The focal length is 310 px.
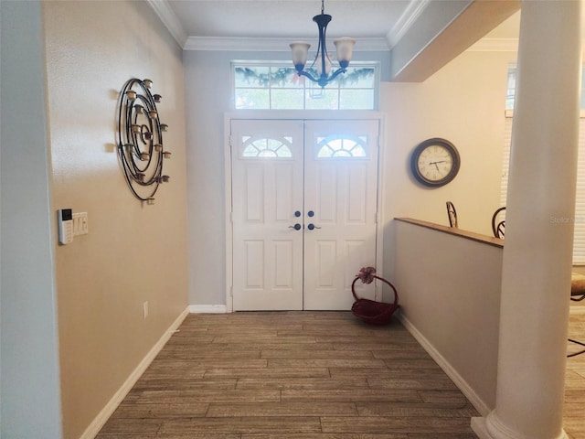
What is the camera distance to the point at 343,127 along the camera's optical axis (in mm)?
3367

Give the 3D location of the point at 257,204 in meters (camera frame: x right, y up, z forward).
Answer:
(-0.39, 0.17, 3.42)

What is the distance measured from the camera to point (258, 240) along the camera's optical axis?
11.4ft

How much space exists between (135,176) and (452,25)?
248 cm

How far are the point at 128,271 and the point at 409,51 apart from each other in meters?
3.00

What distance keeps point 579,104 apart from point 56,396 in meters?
2.75

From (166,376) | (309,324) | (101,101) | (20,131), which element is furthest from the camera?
(309,324)

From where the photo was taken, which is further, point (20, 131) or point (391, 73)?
point (391, 73)

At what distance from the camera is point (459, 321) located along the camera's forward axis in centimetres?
221

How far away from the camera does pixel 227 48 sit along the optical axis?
3.29 metres

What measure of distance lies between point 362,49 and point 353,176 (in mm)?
1348

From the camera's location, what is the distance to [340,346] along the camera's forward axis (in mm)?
2709

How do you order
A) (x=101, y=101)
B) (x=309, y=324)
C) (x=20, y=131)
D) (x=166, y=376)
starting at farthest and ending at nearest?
1. (x=309, y=324)
2. (x=166, y=376)
3. (x=101, y=101)
4. (x=20, y=131)

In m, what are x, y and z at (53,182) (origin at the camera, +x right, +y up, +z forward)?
(-1.09, 0.17, 1.42)

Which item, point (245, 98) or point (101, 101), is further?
point (245, 98)

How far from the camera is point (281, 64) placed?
340 cm

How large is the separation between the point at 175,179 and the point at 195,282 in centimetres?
116

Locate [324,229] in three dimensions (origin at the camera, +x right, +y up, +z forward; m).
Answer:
(0.35, -0.11, 3.46)

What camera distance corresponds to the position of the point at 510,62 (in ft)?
11.1

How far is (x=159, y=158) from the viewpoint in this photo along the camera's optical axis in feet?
8.59

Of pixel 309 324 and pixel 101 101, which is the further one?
pixel 309 324

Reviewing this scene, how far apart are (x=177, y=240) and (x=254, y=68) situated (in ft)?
6.65

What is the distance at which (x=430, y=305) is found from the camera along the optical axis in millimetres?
2637
